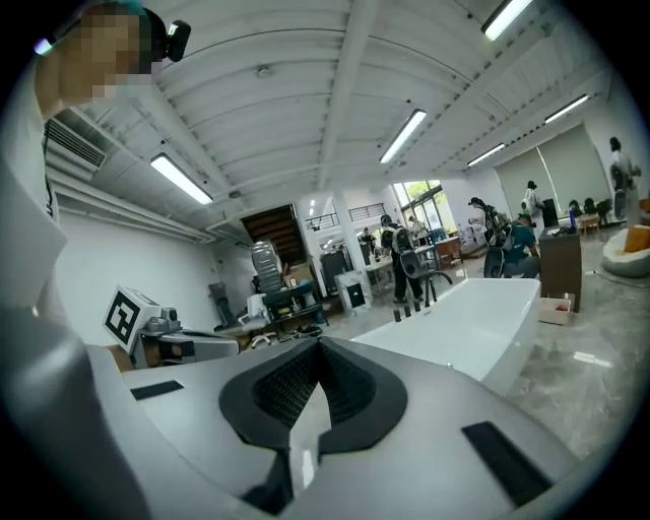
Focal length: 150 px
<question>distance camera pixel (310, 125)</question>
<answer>Approximately 1722 millimeters.</answer>
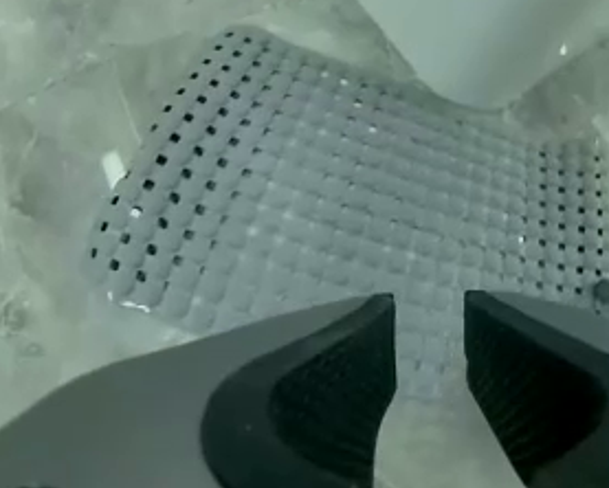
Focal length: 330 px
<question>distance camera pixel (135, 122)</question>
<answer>Approximately 393 millimeters.</answer>
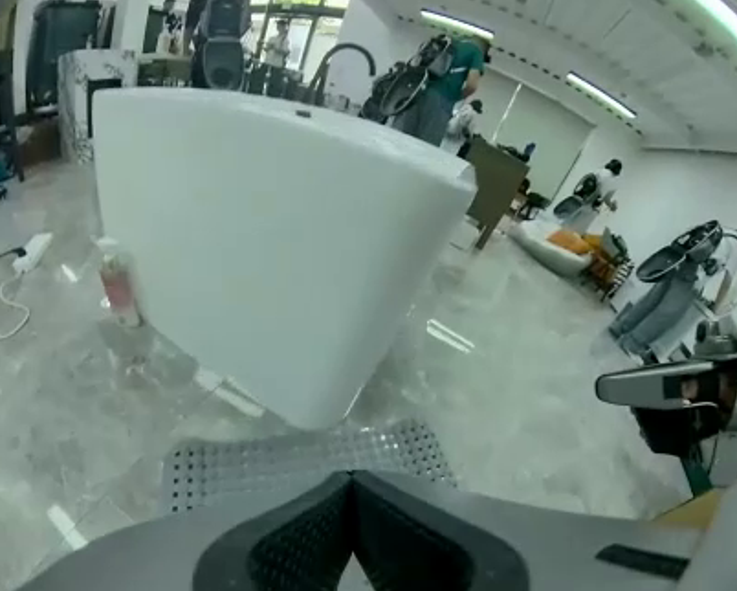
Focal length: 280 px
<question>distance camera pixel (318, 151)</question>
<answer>Approximately 303 millimeters.</answer>
